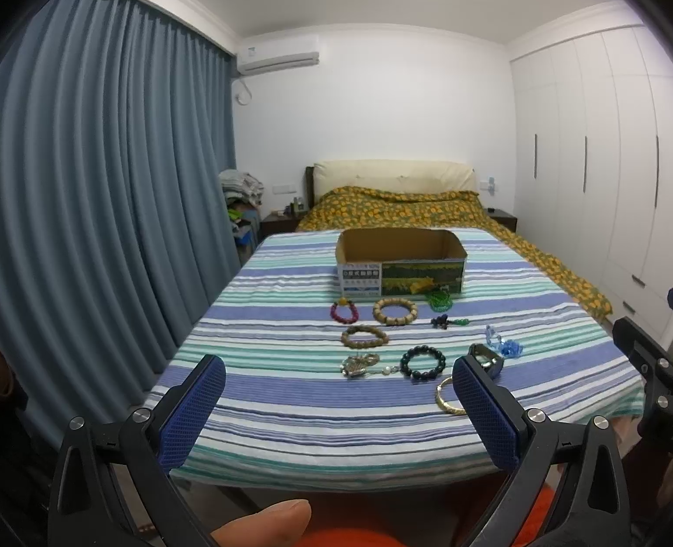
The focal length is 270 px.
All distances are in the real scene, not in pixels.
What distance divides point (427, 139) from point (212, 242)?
2.293 meters

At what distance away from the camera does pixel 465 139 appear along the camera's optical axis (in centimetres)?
241.8

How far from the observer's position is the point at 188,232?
1.746 m

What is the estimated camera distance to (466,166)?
246.4 centimetres

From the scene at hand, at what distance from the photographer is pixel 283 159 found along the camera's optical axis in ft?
8.672

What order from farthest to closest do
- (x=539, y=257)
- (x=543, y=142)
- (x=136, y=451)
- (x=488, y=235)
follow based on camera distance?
(x=543, y=142) > (x=539, y=257) > (x=488, y=235) > (x=136, y=451)

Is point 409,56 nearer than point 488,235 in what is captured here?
No

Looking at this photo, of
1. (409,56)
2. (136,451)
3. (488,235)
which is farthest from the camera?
(409,56)

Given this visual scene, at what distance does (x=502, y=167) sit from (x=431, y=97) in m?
1.136

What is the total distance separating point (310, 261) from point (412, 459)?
61.7cm

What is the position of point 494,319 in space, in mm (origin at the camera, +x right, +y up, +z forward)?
(314, -90, 464)

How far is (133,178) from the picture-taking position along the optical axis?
1.120 meters

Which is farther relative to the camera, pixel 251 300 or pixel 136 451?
pixel 251 300

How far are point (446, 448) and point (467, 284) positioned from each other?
1.445 ft

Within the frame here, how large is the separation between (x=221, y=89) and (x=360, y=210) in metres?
1.946

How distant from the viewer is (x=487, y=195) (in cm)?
265.4

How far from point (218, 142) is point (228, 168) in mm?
349

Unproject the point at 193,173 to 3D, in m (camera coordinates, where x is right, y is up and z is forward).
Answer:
(-1.067, 0.747, 1.710)

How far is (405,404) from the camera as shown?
320 millimetres

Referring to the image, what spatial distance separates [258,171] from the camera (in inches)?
107.01

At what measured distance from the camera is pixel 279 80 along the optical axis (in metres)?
2.258

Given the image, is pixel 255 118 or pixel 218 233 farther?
pixel 255 118

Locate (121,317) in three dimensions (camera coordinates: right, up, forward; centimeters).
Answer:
(-110.2, -21.4, 104.4)
